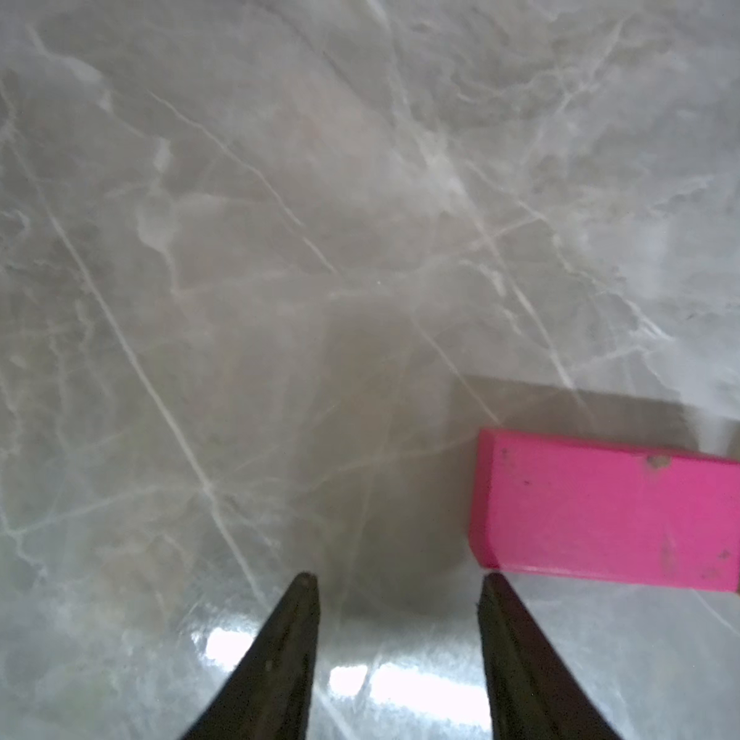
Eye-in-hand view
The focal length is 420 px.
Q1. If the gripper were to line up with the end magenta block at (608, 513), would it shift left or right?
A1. Easy: right.

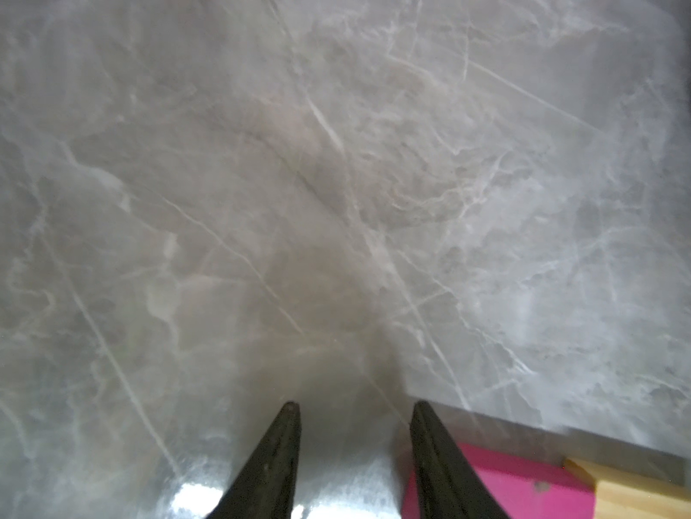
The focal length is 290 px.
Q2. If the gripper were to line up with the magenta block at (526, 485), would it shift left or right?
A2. Easy: right.

